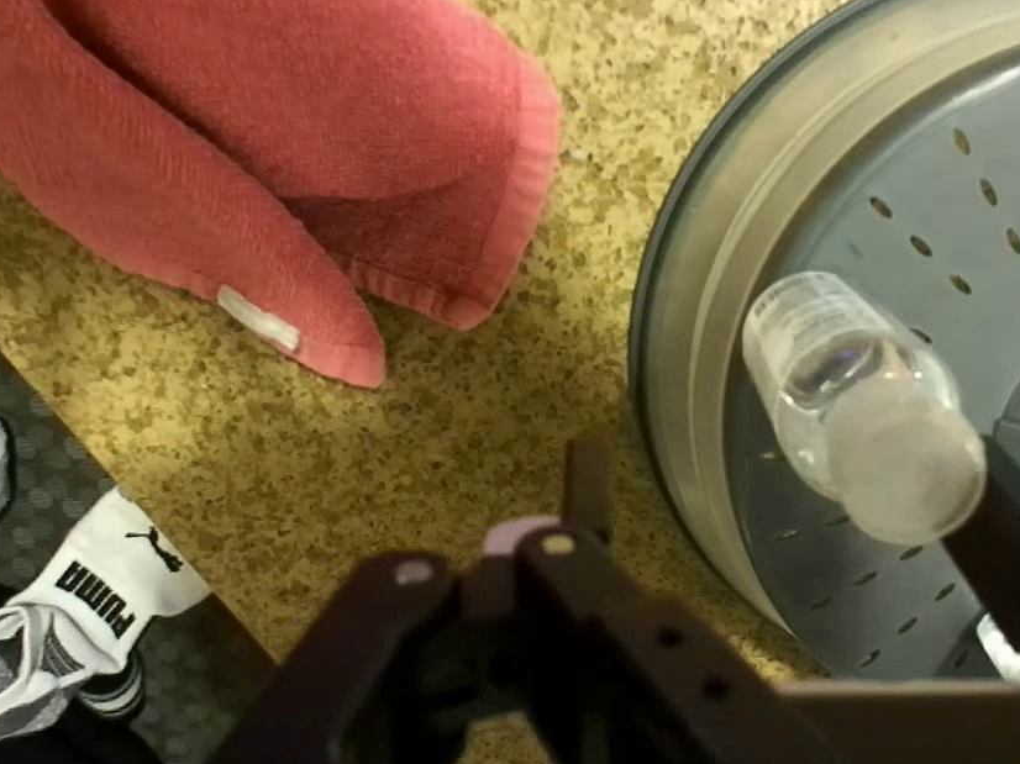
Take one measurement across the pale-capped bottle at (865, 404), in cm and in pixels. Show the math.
True size ≈ 3.4 cm
Endpoints: (801, 478), (920, 342)
Size in the image = sqrt((920 - 801)^2 + (478 - 342)^2) = 181 px
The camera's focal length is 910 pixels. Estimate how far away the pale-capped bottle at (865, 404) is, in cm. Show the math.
Distance = focal length * true size / size in the image = 910 * 3.4 / 181 = 17.1 cm
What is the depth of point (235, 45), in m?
0.244
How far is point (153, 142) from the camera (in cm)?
23.2
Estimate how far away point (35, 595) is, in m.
0.523
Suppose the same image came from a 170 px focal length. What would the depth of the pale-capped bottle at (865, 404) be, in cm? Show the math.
Distance = focal length * true size / size in the image = 170 * 3.4 / 181 = 3.2 cm
